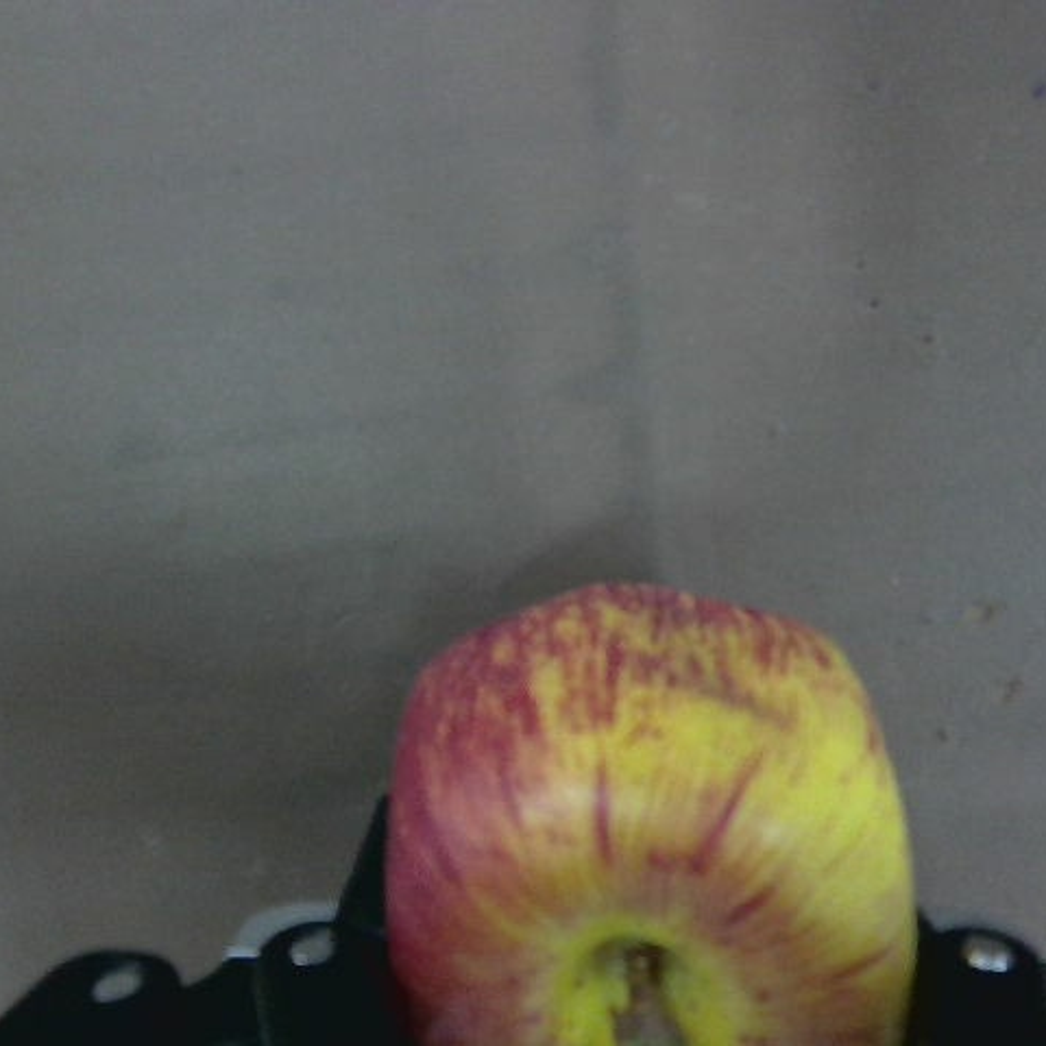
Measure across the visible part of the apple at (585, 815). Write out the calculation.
Real size ≈ 5.7 cm
Endpoints: (391, 815), (901, 815)
Apparent size = 901 - 391 = 510 px
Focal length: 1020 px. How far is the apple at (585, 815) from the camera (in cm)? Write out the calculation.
Distance = focal length · real size / apparent size = 1020 · 5.7 / 510 = 11.4 cm
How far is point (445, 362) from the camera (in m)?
0.154
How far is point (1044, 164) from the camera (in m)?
0.148
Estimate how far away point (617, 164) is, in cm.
14.8
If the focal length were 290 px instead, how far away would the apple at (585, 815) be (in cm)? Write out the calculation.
Distance = focal length · real size / apparent size = 290 · 5.7 / 510 = 3.2 cm
